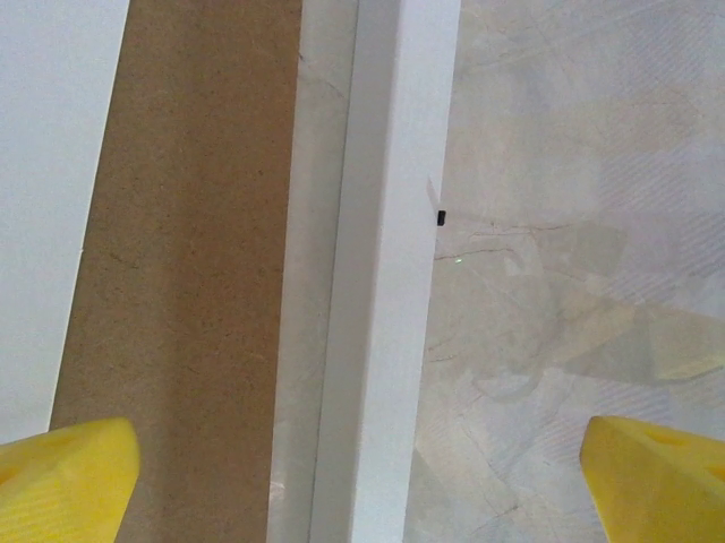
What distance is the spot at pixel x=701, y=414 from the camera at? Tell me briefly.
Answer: 253 millimetres, roughly.
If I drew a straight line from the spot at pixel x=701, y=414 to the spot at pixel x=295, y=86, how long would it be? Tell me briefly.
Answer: Approximately 285 millimetres.
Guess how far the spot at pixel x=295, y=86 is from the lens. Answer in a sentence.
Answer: It's 123 millimetres away.
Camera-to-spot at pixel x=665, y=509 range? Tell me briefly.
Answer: Estimated at 70 millimetres.
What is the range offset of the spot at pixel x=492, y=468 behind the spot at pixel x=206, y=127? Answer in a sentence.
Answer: The spot at pixel x=492, y=468 is farther by 63 millimetres.
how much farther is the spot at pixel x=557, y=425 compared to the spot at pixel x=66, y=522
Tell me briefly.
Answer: Around 121 millimetres deeper.
